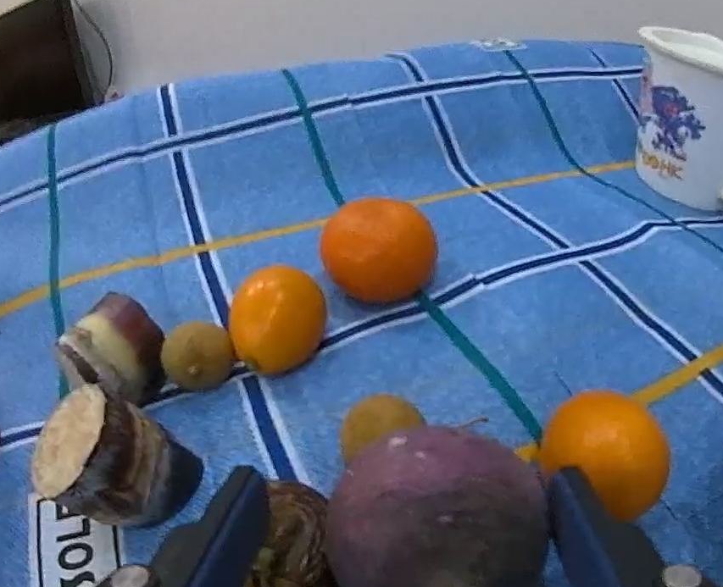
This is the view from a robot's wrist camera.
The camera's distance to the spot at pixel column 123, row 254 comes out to 24.0 cm.
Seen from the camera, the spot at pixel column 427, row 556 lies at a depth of 8.6 cm.
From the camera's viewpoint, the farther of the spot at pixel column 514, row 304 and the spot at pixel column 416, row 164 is the spot at pixel column 416, row 164.
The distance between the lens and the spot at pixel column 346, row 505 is 9.9 cm.
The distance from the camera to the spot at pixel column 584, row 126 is 31.6 cm.
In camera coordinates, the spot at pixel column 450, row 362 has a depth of 18.3 cm.
